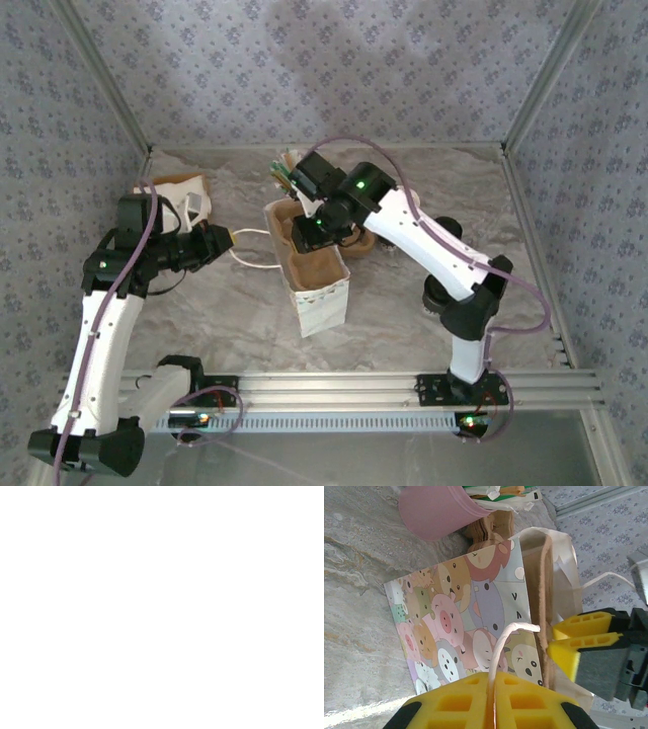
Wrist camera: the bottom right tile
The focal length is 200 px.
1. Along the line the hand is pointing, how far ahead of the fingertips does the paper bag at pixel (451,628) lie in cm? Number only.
11.8
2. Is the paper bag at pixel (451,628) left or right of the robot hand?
left
